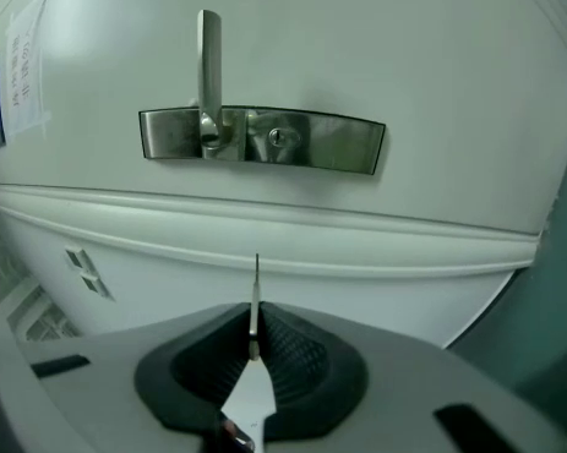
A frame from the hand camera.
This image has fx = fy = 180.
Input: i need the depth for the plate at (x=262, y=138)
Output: about 20.4 centimeters
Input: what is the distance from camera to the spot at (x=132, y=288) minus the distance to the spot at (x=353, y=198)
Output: about 12.6 centimeters
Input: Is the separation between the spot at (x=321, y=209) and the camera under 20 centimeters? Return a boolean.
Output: false
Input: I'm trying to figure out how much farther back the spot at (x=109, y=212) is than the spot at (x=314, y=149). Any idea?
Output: about 3.9 centimeters
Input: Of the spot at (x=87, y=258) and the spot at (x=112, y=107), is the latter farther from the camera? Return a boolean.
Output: false
